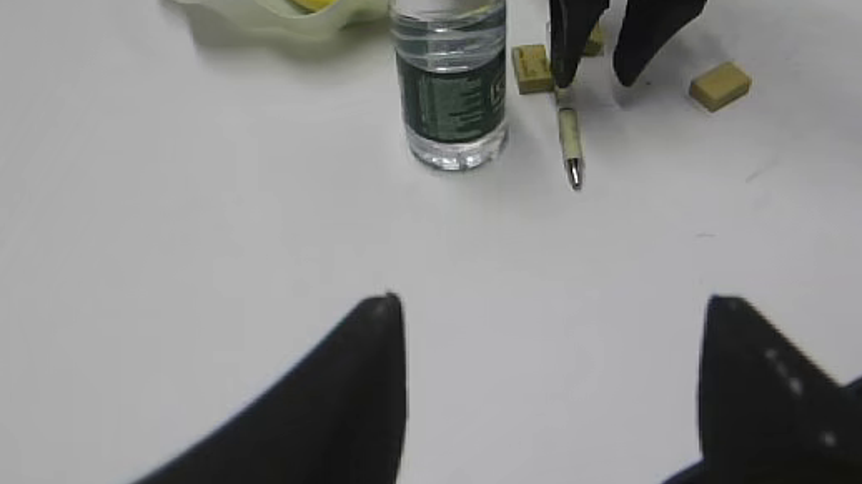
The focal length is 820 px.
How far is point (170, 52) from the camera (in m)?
0.52
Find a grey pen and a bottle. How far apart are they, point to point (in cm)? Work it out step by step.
Grey pen: at (568, 115), depth ~ 48.2 cm
Bottle: at (445, 2), depth ~ 37.3 cm
Offset in the image plane ~ 7.8 cm
Depth offset = 48.2 - 37.3 = 10.9 cm
Straight-line distance = sqrt(offset in the image plane**2 + depth offset**2) = sqrt(7.8**2 + 10.9**2) = 13.4 cm
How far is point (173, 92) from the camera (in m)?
0.49
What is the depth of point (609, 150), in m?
0.47
